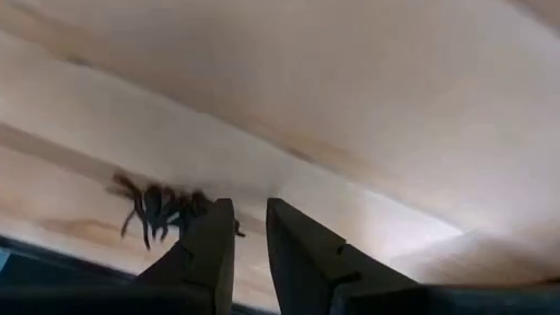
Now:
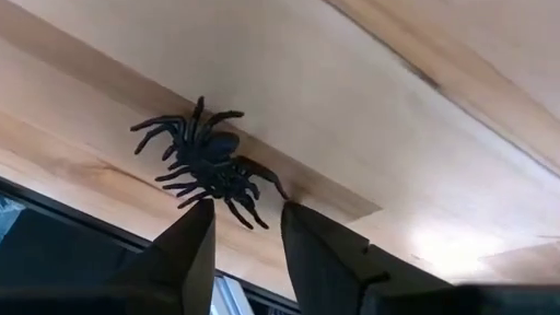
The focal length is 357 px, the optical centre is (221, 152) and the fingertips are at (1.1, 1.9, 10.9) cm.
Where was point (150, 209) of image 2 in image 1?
[127, 249]
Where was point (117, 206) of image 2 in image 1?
[100, 248]
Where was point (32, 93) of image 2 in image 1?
[22, 176]
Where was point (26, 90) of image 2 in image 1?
[17, 174]
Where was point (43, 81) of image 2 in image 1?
[31, 168]
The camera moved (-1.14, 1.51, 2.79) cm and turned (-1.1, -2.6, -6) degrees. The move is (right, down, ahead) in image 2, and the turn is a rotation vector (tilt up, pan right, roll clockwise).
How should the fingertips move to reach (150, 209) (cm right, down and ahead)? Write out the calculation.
Same point in image 1: (127, 249)
Lens distortion: small
Corrected for the turn = (127, 249) rotated by (1.1, 2.6, 6) degrees = (135, 231)
Disparity in y = 231 - 209 = 22 px
Pixels from centre = 231 - 152 = 79 px
Depth = (focal length * move down - pixels from centre * move ahead) / disparity = (357 * 1.51 - 79 * 2.79) / 22 = (539.07 - 220.41) / 22 = 318.66 / 22 = 14.5 cm
Right of the camera = (x - centre x) * depth / focal length = (150 - 221) * 14.5 / 357 = -2.9 cm
Down from the camera = (y - centre y) * depth / focal length = (209 - 152) * 14.5 / 357 = 2.3 cm
From the fingertips = (right, down, depth) - fingertips = (-2.9, 2.3, 14.5) - (1.1, 1.9, 10.9) = (-4.0, 0.4, 3.6) cm
If I closed now, would that point be between the fingertips? no
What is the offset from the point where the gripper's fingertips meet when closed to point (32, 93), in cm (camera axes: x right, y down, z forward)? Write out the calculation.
Same point in image 1: (22, 176)
Lens distortion: small
Corrected for the turn = (22, 176) rotated by (1.1, 2.6, 6) degrees = (42, 149)
Disparity in y = 149 - 93 = 56 px
Pixels from centre = 149 - 152 = -3 px
Depth = (focal length * move down - pixels from centre * move ahead) / disparity = (357 * 1.51 - (-3) * 2.79) / 56 = (539.07 - (-8.37)) / 56 = 547.44 / 56 = 9.8 cm
Right of the camera = (x - centre x) * depth / focal length = (32 - 221) * 9.8 / 357 = -5.2 cm
Down from the camera = (y - centre y) * depth / focal length = (93 - 152) * 9.8 / 357 = -1.6 cm
From the fingertips = (right, down, depth) - fingertips = (-5.2, -1.6, 9.8) - (1.1, 1.9, 10.9) = (-6.3, -3.5, -1.1) cm
If I closed now, would that point be between the fingertips? no
